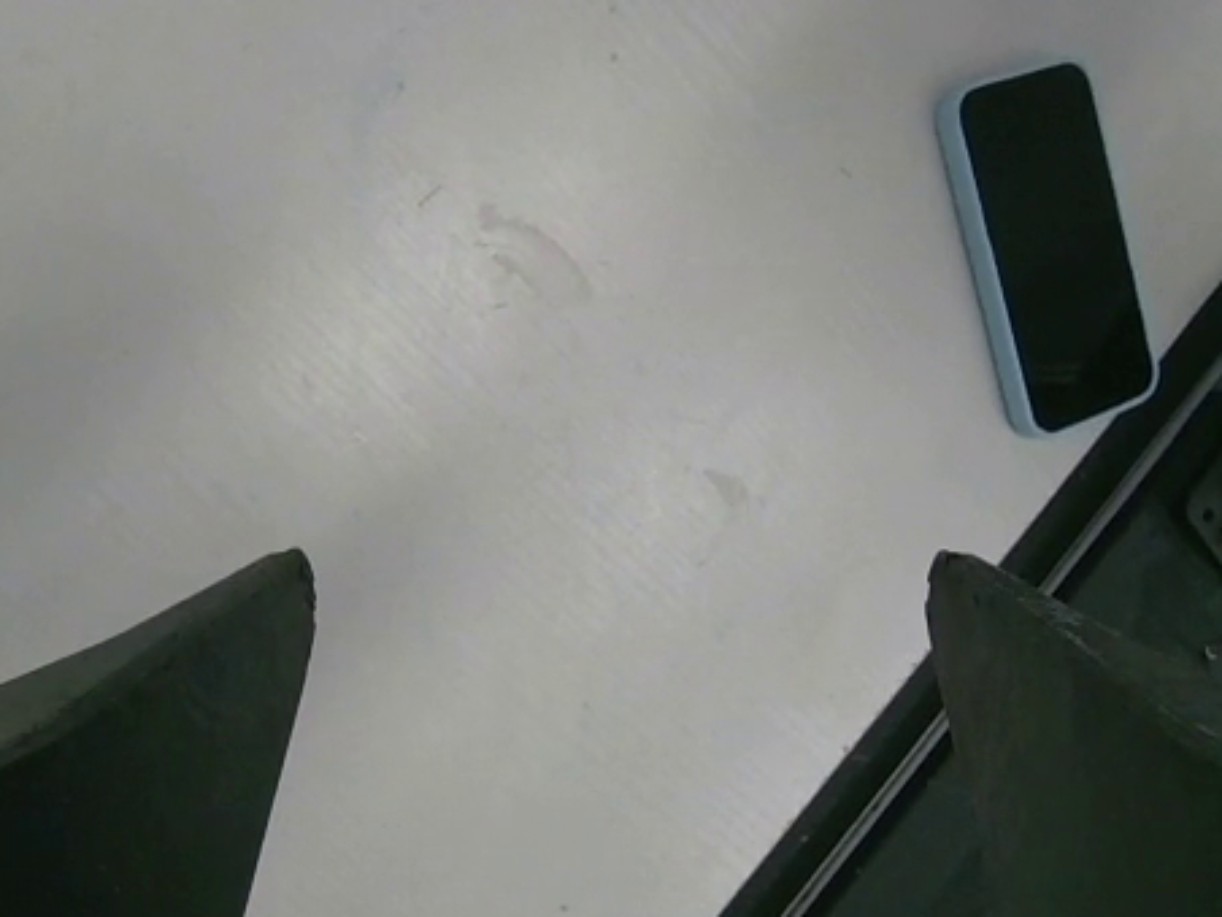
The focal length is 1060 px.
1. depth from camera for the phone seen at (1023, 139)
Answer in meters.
Approximately 0.431 meters.
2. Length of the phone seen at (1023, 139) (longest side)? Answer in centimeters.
I'd guess 14.7 centimeters.
